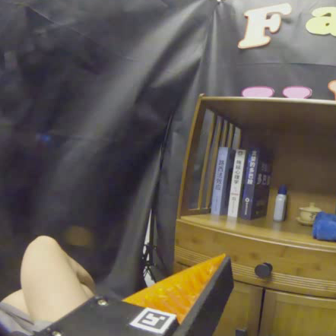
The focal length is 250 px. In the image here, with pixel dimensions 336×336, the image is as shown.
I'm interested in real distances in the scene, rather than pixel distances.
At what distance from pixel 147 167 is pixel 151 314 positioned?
3.367ft

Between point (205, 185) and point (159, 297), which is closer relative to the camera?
point (159, 297)

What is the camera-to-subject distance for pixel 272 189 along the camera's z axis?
86.7 cm

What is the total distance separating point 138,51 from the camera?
0.981 metres

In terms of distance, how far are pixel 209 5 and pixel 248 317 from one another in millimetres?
1672

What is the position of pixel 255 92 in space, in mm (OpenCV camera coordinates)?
(366, -388, 1009)

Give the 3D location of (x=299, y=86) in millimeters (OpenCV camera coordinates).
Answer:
(521, -401, 884)

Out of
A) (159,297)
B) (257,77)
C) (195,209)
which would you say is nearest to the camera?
(159,297)

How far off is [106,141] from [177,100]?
41.9 centimetres

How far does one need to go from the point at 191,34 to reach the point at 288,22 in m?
0.502

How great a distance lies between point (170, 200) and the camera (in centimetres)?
111.2

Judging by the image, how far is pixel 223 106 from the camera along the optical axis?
72.1cm

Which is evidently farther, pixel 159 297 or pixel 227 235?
pixel 227 235

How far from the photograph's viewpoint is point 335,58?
79.4cm

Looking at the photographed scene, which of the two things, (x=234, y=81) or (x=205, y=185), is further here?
(x=234, y=81)

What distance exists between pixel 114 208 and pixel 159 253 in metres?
0.377

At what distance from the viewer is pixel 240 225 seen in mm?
658

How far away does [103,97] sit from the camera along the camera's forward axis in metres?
0.910

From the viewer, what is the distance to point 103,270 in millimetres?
954

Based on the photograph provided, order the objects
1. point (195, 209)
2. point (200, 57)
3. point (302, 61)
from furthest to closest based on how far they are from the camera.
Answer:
point (200, 57)
point (302, 61)
point (195, 209)

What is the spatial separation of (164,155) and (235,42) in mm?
736

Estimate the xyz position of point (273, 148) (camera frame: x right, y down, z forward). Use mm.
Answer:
(402, -86, 883)

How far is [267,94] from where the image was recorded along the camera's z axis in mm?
974
